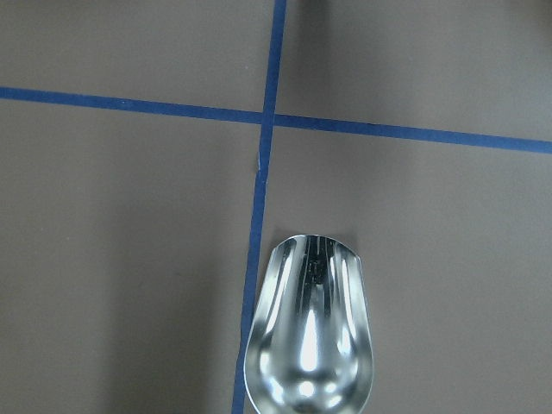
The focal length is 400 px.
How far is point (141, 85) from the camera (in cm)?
33.6
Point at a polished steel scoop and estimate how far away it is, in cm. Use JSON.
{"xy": [310, 346], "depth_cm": 31.0}
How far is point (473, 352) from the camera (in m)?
0.335
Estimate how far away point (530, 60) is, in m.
0.337
